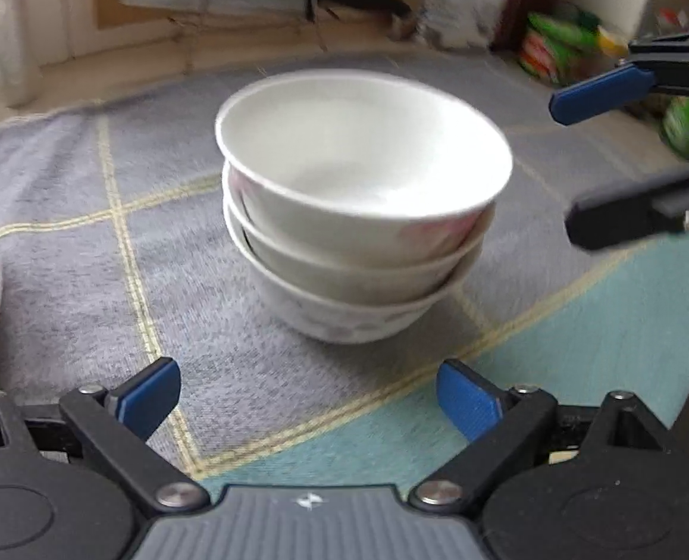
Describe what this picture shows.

A stack of three white bowls sits on a grey and teal cloth with yellow lines, with black and blue gripper fingers in the foreground and at the right edge.

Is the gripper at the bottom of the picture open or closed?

It is open.

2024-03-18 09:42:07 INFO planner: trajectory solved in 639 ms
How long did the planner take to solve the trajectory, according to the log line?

The planner took 639 ms.

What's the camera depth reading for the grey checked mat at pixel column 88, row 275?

About 0.199 m

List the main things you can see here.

Stacked bowls, a checked cloth, gripper fingers, green packaging

